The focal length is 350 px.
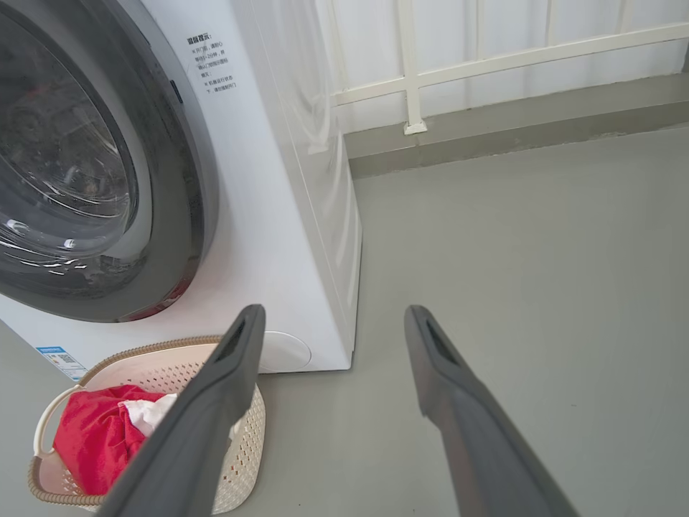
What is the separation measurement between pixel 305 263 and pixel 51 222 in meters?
0.35

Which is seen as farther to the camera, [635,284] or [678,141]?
[678,141]

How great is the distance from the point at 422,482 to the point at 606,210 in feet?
2.25

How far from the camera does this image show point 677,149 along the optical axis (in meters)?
0.91

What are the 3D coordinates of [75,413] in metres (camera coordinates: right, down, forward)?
(-0.372, 0.214, 0.443)

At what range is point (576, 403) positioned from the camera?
459 mm

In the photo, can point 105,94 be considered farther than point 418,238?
No

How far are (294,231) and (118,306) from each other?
263mm

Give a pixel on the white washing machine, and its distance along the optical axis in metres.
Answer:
[280, 215], 0.388 metres

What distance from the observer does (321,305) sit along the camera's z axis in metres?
0.47

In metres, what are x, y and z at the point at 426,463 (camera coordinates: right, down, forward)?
(0.104, 0.261, 0.434)

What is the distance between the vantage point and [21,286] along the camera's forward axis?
0.45 m

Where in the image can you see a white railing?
[510,57]

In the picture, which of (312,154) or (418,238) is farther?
(418,238)

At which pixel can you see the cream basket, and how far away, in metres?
[244,445], 0.415 metres

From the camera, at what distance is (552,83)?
3.909ft

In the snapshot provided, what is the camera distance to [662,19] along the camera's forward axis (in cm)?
103.6

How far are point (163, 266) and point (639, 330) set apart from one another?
0.66 metres

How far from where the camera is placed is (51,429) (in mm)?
437

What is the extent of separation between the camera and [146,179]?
336mm
